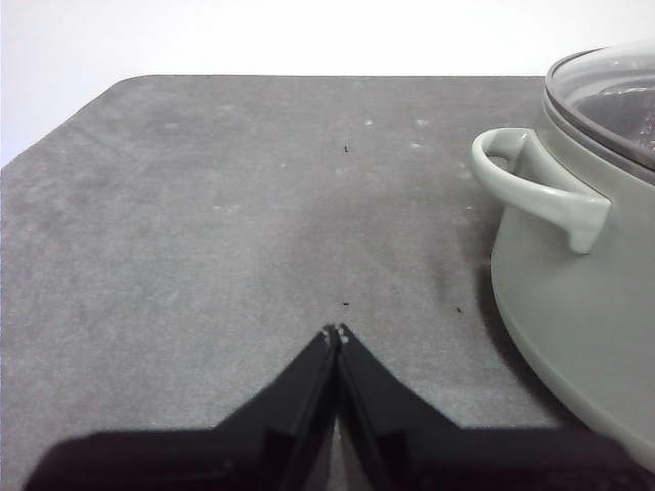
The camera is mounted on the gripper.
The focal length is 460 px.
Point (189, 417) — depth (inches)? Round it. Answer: 9
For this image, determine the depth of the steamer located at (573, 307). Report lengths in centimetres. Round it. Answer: 20
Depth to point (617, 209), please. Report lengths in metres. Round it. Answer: 0.17
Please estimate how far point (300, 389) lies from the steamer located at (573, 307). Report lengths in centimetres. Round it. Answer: 16
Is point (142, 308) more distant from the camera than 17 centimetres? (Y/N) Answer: Y
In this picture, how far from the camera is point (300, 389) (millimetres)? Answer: 92
